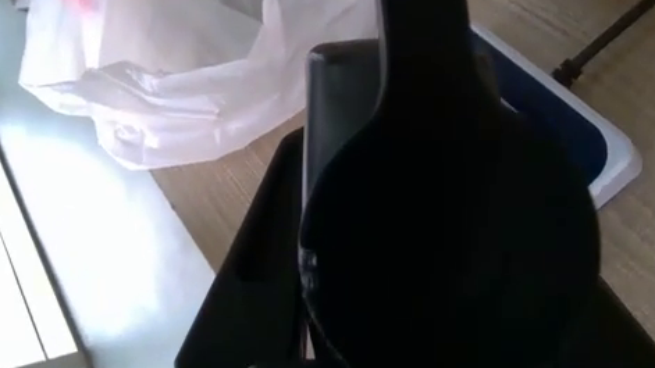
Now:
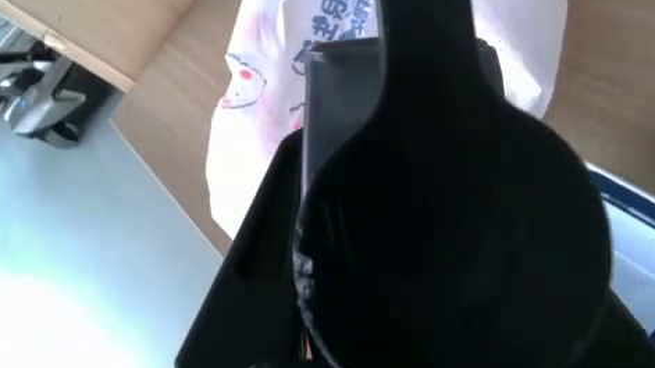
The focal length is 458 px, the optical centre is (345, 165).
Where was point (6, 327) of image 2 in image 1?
[47, 169]
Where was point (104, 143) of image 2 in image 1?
out of view
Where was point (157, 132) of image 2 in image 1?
out of view
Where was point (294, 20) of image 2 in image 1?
out of view
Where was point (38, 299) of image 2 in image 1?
[68, 144]
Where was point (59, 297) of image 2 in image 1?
[85, 143]
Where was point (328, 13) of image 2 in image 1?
out of view
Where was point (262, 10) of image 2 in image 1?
out of view
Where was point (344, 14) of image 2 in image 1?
out of view
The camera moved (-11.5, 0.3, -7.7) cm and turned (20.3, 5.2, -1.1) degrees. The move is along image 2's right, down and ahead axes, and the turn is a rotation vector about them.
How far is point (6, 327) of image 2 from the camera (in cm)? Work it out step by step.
Same point in image 1: (47, 169)
Lens distortion: too large to triangulate
Depth by eye ≈ 174.3 cm
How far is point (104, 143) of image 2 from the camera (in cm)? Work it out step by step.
Same point in image 1: out of view, so can't triangulate
Depth by eye ≈ 196.7 cm
